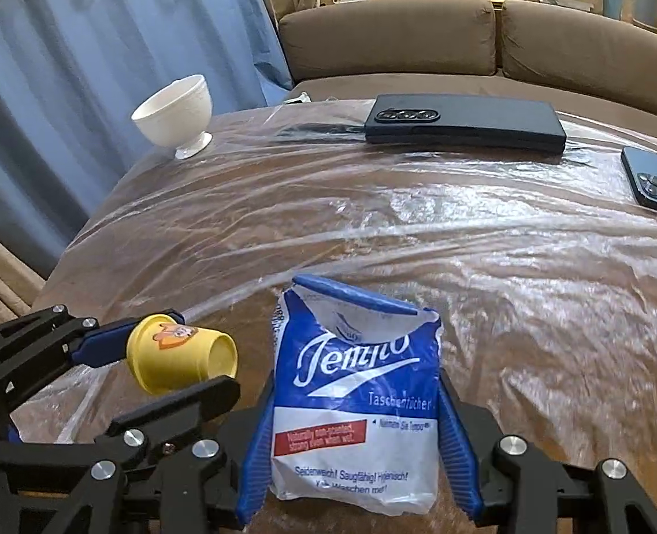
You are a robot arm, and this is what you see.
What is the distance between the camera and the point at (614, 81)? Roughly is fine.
~34 in
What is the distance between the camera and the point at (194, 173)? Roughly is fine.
~12 in
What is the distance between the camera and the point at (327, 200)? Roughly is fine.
~9 in
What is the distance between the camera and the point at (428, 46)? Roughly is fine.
~46 in
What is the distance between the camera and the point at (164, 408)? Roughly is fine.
~4 in
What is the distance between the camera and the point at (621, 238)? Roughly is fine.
~6 in
